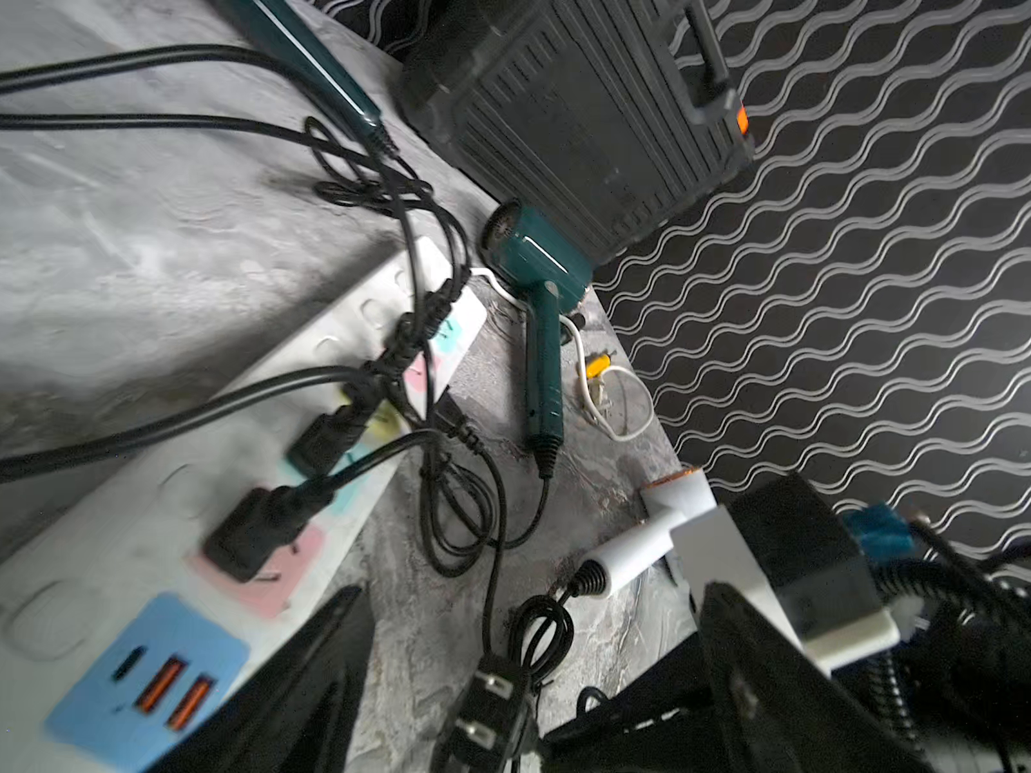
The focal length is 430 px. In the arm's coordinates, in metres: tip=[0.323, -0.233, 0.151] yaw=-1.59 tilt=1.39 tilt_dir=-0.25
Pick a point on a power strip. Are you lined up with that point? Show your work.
Power strip: pixel (104, 618)
Going straight down, the gripper lands at: (241, 704)
Offset right in the image: about -0.055 m
Offset up in the image: about 0.007 m
Image right, in the arm's axes = (cos(yaw), sin(yaw)) = (cos(-1.59), sin(-1.59)) = (-0.019, -1.000)
Image up, in the arm's axes = (-sin(yaw), cos(yaw)) = (1.000, -0.019)
Move = offset right * image right + offset up * image up = -0.055 * (-0.019, -1.000) + 0.007 * (1.000, -0.019) = (0.008, 0.055) m
Goal = tip + move = (0.323, -0.233) + (0.008, 0.055) = (0.331, -0.178) m
Distance to move = sqrt(0.008^2 + 0.055^2) = 0.056 m
Lined up (within 0.02 m)? 0.056 >= 0.02, so no
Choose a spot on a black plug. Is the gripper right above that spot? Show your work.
Black plug: pixel (272, 516)
Going straight down, the gripper lands at: (241, 704)
Offset right in the image: about -0.032 m, ignoring height (the point only appears right of the landing spot because of the viewpoint)
Offset up in the image: about 0.037 m
Image right, in the arm's axes = (cos(yaw), sin(yaw)) = (cos(-1.59), sin(-1.59)) = (-0.019, -1.000)
Image up, in the arm's axes = (-sin(yaw), cos(yaw)) = (1.000, -0.019)
Move = offset right * image right + offset up * image up = -0.032 * (-0.019, -1.000) + 0.037 * (1.000, -0.019) = (0.038, 0.031) m
Goal = tip + move = (0.323, -0.233) + (0.038, 0.031) = (0.361, -0.202) m
Distance to move = sqrt(0.038^2 + 0.031^2) = 0.049 m
Lined up (within 0.02 m)? 0.049 >= 0.02, so no
